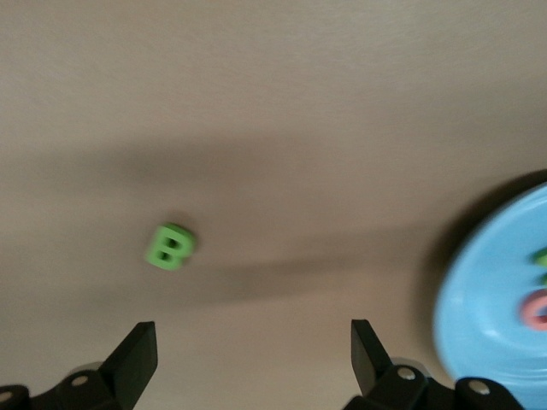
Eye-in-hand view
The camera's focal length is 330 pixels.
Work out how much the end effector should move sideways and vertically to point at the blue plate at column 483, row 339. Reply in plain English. That's 17.0 cm right and 5.2 cm down.
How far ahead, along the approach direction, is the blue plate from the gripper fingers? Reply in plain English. About 7.9 cm, forward only.
